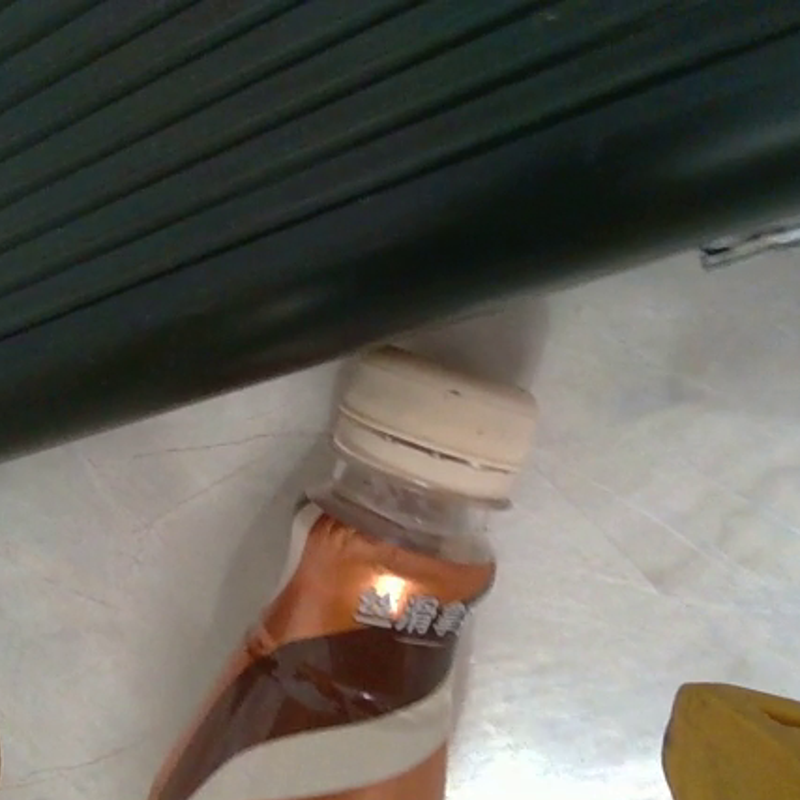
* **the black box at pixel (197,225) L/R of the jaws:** Left
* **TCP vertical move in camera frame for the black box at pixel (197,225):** Up
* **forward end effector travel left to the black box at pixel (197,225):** 16 millimetres
